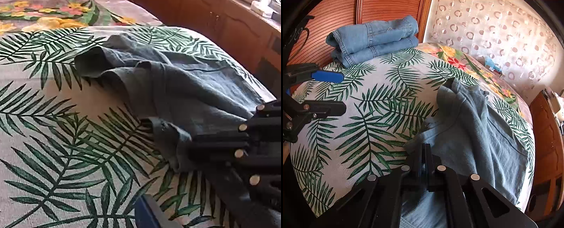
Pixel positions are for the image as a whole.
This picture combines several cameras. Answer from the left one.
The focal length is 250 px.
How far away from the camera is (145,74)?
0.794 feet

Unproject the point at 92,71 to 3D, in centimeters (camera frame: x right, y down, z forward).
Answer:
(-5.2, -4.7, 27.0)

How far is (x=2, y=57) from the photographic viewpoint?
264 mm

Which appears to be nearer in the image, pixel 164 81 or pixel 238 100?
pixel 164 81

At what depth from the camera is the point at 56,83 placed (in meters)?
0.25

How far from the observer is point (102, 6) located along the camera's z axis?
49.02 inches

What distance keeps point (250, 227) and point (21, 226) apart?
0.18 metres

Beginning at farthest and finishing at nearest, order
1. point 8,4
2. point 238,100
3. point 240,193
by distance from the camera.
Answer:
point 8,4, point 238,100, point 240,193

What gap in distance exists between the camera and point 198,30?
1552 millimetres

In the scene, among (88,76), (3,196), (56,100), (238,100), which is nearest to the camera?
(3,196)

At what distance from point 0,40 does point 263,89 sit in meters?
0.42

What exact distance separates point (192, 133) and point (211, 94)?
50 mm

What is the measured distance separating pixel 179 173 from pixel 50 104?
13.4 cm

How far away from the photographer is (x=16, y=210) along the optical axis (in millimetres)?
139

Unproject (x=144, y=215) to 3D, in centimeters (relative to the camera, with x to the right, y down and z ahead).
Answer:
(0.3, 4.4, 10.4)

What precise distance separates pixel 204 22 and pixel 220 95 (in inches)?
55.67

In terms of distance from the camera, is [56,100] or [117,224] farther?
[56,100]

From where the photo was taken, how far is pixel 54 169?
0.17 metres

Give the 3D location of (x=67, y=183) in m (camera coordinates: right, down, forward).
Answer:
(-0.051, 0.050, 0.168)

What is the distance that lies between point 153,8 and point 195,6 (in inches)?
16.25

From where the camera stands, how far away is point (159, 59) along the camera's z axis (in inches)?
11.45

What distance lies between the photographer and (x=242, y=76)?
40.6 cm
